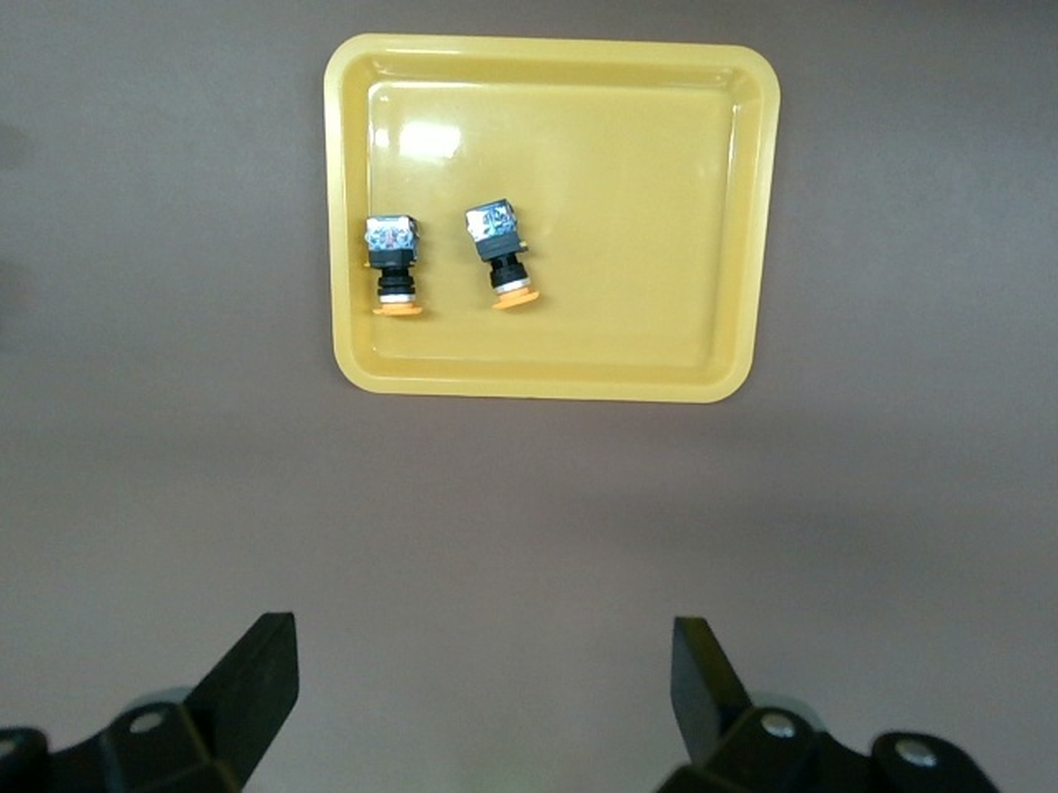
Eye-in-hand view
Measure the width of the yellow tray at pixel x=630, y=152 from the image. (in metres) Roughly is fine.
0.33 m

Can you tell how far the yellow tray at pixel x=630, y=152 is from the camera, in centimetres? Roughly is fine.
50 cm

